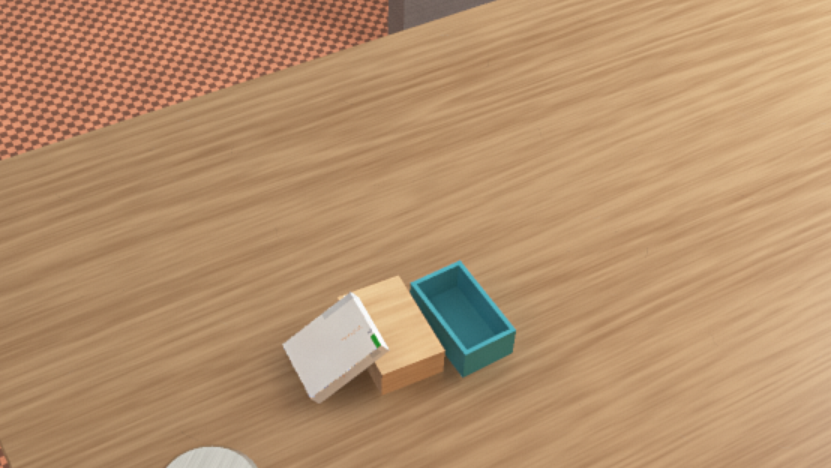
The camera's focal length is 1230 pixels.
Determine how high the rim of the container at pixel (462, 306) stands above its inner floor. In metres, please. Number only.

0.030

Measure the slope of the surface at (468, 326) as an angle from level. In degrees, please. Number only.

0

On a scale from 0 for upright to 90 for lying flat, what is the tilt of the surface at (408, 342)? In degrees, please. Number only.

90

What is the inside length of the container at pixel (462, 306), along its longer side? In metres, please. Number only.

0.079

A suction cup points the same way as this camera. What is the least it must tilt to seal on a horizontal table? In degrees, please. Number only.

41

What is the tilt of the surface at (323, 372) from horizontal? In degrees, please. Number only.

31

